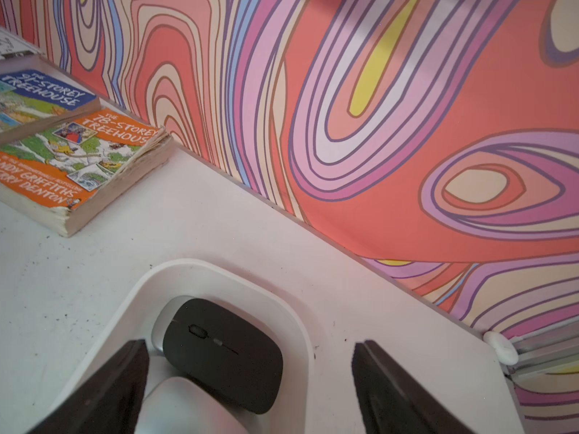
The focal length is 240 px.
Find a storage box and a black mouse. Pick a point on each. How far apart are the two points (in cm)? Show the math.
Storage box: pixel (213, 270), depth: about 23.5 cm
Black mouse: pixel (222, 353), depth: about 20.4 cm
Gap in the image plane: about 5.9 cm
Depth gap = 23.5 - 20.4 = 3.1 cm
Distance = sqrt(gap in the image plane^2 + depth gap^2) = sqrt(5.9^2 + 3.1^2) = 6.7 cm
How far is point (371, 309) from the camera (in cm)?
36.2
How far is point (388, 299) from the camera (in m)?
0.388
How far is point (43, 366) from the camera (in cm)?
19.6
